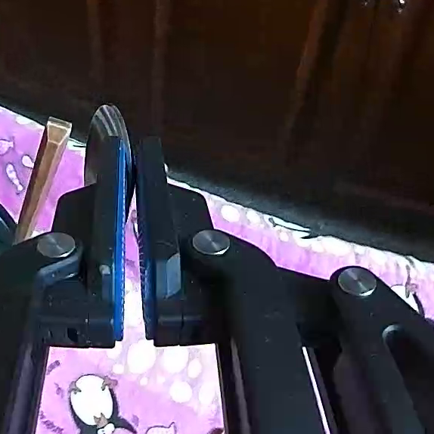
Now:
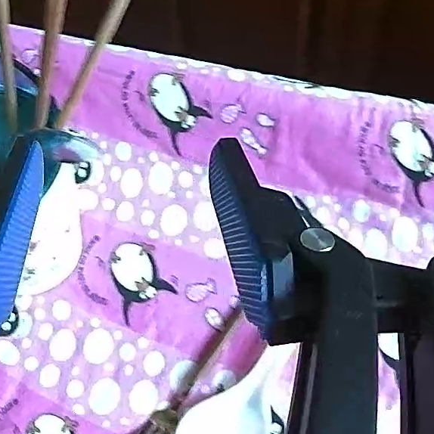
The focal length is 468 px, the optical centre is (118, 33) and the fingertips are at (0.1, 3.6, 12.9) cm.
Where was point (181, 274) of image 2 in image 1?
[142, 415]
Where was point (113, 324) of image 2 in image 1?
out of view
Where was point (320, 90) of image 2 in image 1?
[317, 241]
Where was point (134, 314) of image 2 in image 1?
out of view
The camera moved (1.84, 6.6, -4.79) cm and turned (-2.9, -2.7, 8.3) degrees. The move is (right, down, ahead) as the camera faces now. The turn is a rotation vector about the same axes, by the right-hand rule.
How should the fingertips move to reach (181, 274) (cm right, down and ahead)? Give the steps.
Match in image 1: (142, 415)
Lens distortion: too large to triangulate
Depth ≈ 28.6 cm
Right of the camera ≈ 4.2 cm
Down from the camera ≈ 16.4 cm
Offset = (right, down, depth) − fingertips = (4.2, 16.4, 28.6) − (0.1, 3.6, 12.9) = (4.1, 12.8, 15.7) cm
If I closed now, would that point be between the fingertips? no
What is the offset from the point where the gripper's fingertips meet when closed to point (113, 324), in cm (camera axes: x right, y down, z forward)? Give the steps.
Match in image 1: out of view, so can't triangulate
Depth ≈ 26.5 cm
Right of the camera ≈ -0.4 cm
Down from the camera ≈ 19.1 cm
Offset = (right, down, depth) − fingertips = (-0.4, 19.1, 26.5) − (0.1, 3.6, 12.9) = (-0.5, 15.5, 13.6) cm
If I closed now, would that point be between the fingertips? no
